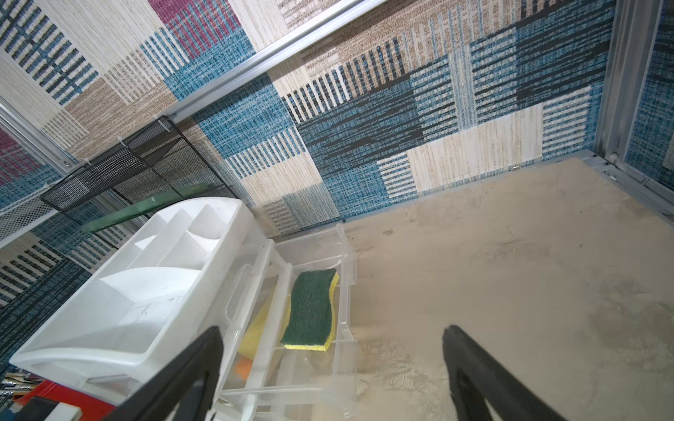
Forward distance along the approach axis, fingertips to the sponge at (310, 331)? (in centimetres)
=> approx. 15.6 cm
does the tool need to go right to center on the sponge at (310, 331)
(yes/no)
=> no
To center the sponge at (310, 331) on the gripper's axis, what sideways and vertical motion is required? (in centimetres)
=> 3.3 cm to the left, 19.5 cm down
